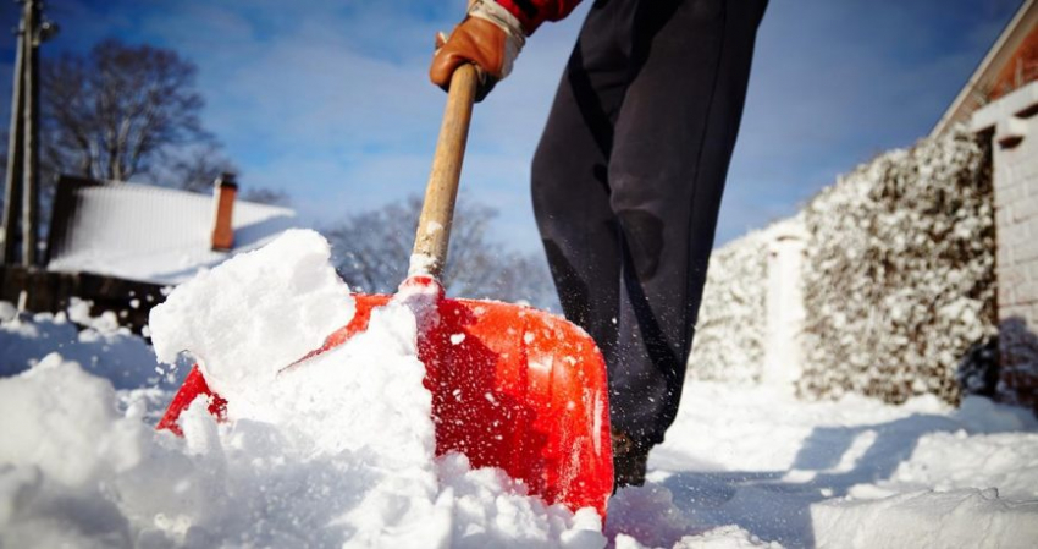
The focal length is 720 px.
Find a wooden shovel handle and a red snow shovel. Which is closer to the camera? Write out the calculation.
Wooden shovel handle: at (445, 176), depth: about 120.7 cm
Red snow shovel: at (491, 362), depth: about 106.2 cm
Compare the depths: 106.2 < 120.7
Answer: red snow shovel
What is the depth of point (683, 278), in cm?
124.8
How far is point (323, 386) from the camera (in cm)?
93.3
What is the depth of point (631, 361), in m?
1.24
